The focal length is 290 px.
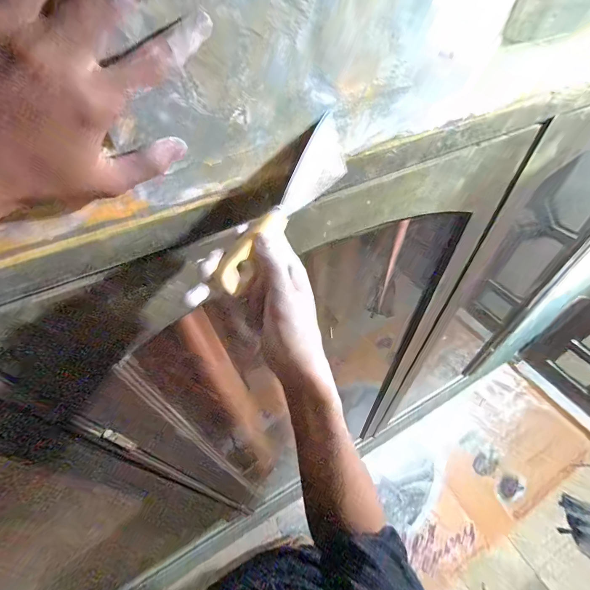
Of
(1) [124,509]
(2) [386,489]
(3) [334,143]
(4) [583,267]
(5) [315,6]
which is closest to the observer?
(5) [315,6]

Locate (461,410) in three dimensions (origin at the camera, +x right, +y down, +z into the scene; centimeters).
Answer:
(109.7, 76.1, 192.5)

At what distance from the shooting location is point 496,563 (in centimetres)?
148.7

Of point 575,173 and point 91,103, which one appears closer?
point 91,103

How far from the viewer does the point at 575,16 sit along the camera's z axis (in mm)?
310

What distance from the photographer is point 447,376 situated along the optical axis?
2.245 meters

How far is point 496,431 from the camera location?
1818mm

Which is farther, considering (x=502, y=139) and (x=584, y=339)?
(x=584, y=339)

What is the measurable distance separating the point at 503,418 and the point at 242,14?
93.30 inches

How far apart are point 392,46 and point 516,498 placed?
2217mm

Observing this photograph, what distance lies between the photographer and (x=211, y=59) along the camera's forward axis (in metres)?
0.184

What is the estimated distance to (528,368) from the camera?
2.047 m

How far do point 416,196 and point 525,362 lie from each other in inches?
91.13

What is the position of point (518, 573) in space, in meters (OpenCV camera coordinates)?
(1.116, 1.392, 1.461)

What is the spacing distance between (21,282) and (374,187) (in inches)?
13.70

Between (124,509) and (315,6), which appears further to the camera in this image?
(124,509)

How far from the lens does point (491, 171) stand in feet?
1.450

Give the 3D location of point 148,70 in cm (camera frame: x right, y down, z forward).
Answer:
(-8.1, -12.4, 16.2)

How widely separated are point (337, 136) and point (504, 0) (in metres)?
0.182

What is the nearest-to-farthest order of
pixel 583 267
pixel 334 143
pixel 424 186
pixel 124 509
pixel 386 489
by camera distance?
pixel 334 143 < pixel 424 186 < pixel 124 509 < pixel 583 267 < pixel 386 489

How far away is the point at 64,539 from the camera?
0.405 m

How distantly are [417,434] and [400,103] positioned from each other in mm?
2135

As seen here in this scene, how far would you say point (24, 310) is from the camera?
24.5cm
